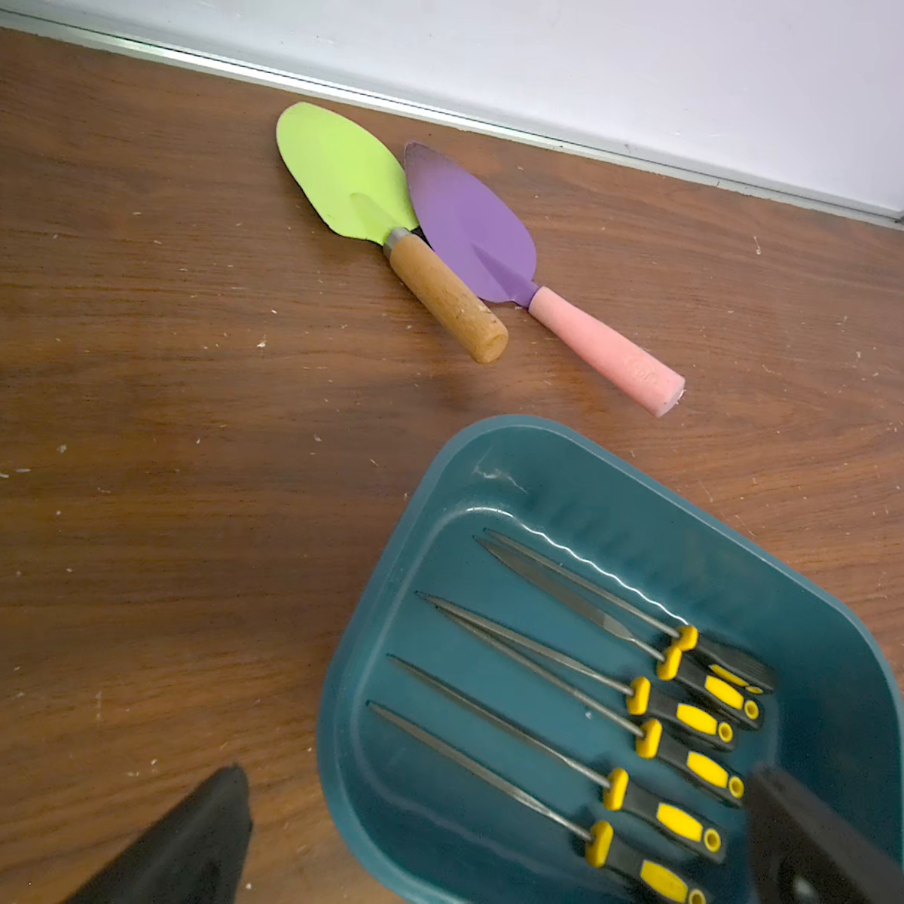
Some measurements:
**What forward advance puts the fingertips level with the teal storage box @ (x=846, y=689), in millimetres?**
120

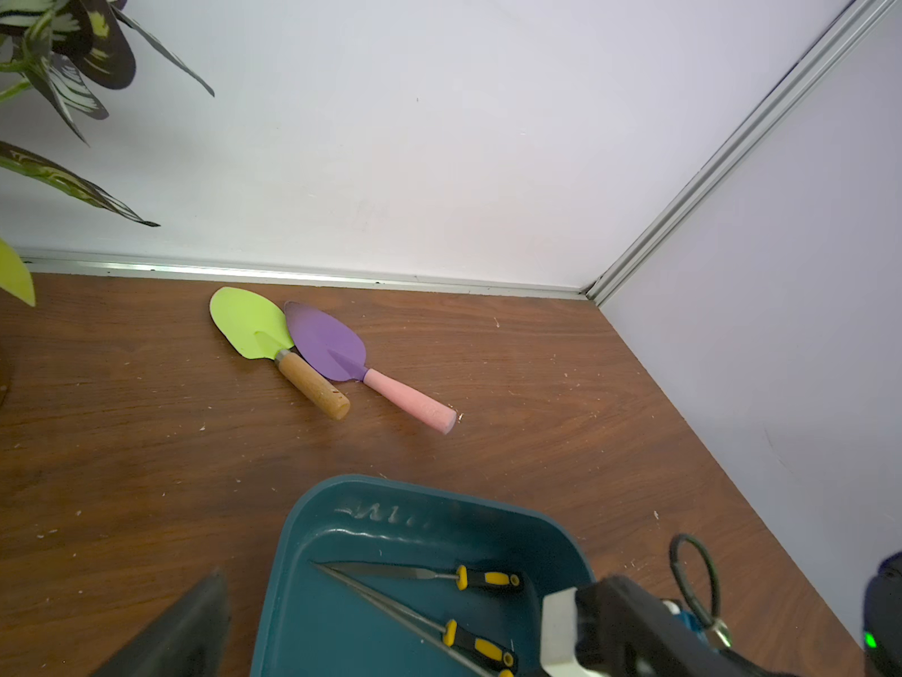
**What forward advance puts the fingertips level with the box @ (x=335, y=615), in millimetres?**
107

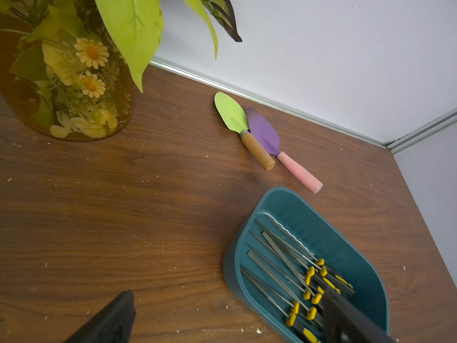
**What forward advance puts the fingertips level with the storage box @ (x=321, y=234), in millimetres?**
184

